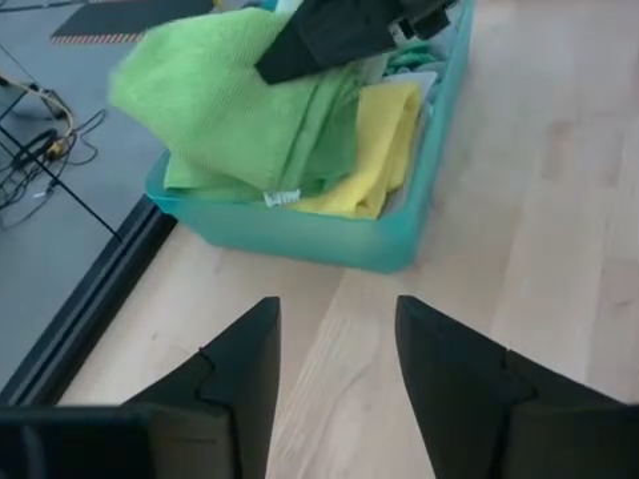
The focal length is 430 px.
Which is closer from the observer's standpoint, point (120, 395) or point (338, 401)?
point (338, 401)

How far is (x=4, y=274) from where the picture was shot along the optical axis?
1.780 m

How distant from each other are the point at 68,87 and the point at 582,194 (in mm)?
3007

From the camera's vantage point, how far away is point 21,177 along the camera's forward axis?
2.175m

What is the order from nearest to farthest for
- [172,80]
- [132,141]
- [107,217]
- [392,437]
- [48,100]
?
[392,437], [172,80], [107,217], [132,141], [48,100]

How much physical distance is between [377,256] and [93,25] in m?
3.523

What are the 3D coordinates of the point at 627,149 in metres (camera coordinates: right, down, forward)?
(0.193, -0.056, 0.277)

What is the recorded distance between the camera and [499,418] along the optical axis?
0.062 meters

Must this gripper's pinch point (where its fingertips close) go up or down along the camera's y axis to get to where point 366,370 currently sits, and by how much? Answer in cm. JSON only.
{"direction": "down", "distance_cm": 5.5}

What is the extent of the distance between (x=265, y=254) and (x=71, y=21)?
147.91 inches

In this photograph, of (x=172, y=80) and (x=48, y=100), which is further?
(x=48, y=100)

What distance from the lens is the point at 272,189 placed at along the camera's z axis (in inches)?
9.81

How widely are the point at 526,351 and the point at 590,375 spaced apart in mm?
29

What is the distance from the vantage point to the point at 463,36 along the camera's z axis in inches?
12.81

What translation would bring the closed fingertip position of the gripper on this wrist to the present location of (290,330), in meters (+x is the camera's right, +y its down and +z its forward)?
(-0.024, 0.038, 0.164)

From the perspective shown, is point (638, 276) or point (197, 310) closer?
point (638, 276)

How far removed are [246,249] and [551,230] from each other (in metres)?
0.200

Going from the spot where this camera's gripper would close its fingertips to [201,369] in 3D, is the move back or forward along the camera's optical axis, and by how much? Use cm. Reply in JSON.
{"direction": "back", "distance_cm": 4.3}

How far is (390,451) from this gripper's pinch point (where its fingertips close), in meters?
0.144

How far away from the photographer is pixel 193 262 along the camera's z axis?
0.330 metres

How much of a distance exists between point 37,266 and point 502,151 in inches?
76.93

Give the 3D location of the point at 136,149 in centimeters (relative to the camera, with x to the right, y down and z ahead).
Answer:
(-86.5, -42.3, 199.3)

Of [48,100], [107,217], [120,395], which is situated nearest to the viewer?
[120,395]

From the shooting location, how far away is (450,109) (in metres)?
0.325

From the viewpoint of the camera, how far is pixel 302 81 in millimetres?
246

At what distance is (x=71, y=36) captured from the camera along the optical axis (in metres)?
3.003

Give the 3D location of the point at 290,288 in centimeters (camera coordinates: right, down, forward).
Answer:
(-2.0, 3.3, 29.2)
